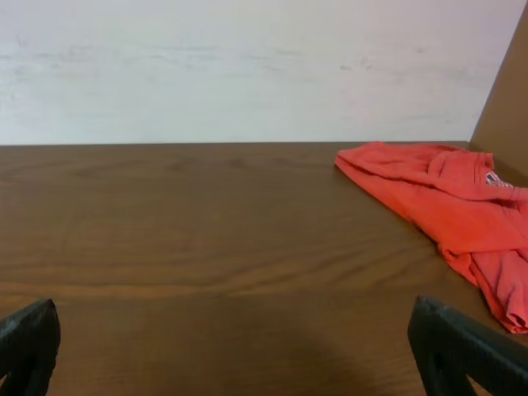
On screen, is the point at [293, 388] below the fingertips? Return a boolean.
true
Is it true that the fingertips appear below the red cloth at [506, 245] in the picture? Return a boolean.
true
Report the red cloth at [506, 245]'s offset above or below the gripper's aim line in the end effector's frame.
135 mm down
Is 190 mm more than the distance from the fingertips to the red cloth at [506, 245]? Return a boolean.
false
